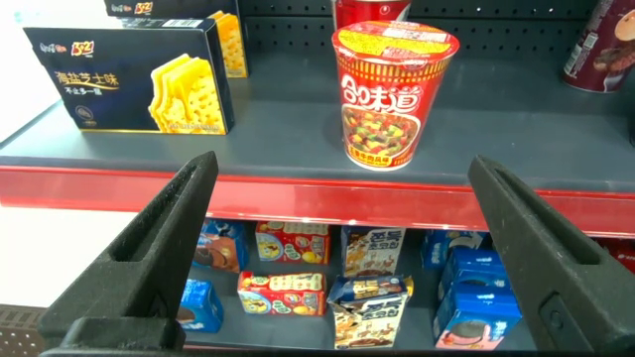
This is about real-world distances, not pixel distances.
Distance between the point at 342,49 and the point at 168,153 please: about 18.6 centimeters
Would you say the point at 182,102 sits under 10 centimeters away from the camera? nope
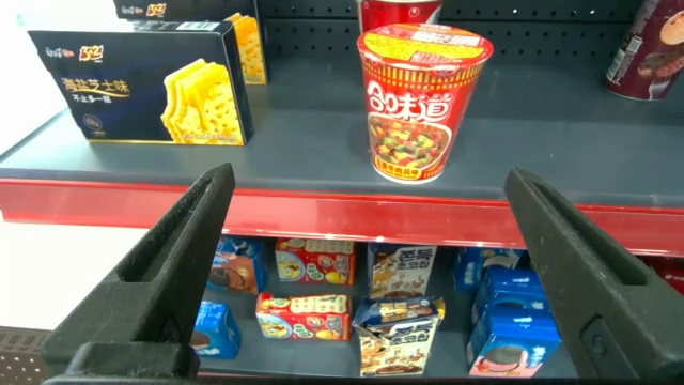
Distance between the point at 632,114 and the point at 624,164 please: about 11.2 centimeters
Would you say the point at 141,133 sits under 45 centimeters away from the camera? yep
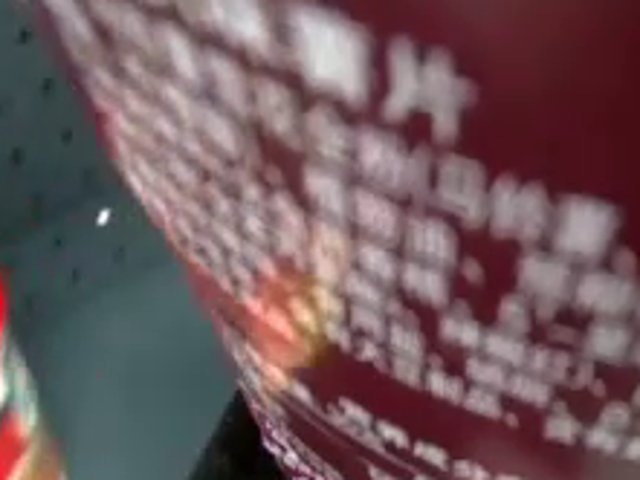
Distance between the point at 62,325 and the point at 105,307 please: about 2.2 centimeters
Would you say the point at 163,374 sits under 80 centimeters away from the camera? yep
